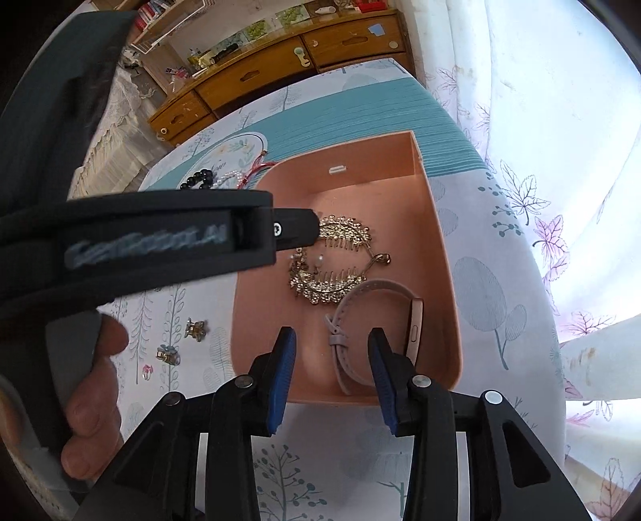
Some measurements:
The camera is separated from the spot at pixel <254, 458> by 14.6 cm.
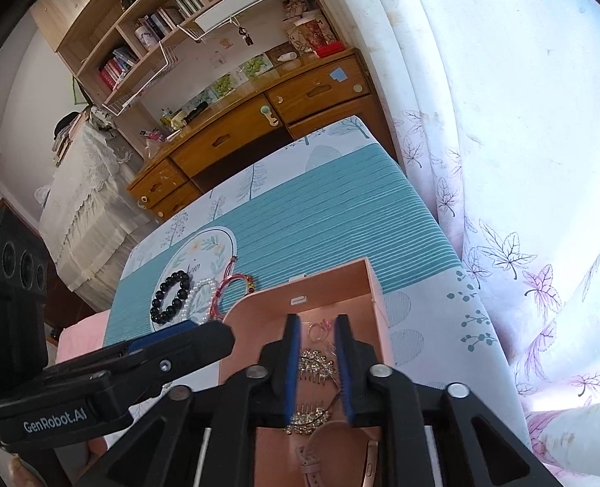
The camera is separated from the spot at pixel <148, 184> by 104.2 cm.
